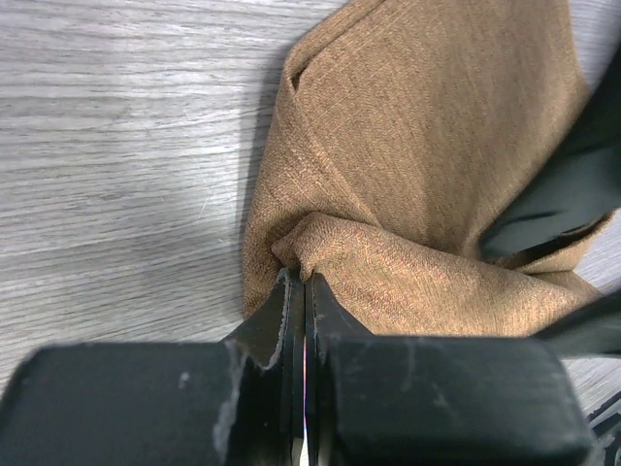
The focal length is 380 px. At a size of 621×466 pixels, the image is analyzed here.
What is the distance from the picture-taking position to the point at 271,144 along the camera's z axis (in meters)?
0.141

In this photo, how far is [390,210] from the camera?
183mm

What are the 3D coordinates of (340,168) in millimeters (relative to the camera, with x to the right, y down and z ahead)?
(12, -29, 166)

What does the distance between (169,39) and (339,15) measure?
69mm

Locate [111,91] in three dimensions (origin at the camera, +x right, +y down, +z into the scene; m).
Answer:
(-0.064, -0.046, 0.120)

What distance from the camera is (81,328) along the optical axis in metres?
0.127

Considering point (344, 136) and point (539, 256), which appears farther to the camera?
point (539, 256)

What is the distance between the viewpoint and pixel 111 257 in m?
0.128

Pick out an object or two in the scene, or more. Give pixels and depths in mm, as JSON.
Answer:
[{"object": "napkin", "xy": [428, 145], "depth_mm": 188}]

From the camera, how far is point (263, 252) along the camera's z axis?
5.81 inches

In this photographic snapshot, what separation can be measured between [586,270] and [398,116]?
0.746 ft

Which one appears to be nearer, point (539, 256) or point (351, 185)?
point (351, 185)

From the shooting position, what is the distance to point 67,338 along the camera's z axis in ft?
0.412

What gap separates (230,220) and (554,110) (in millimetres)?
191

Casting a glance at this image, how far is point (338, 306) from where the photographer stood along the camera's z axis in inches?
4.14

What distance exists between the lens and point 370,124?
0.560ft

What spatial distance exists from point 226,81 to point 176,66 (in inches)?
0.70

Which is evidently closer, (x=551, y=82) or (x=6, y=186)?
(x=6, y=186)
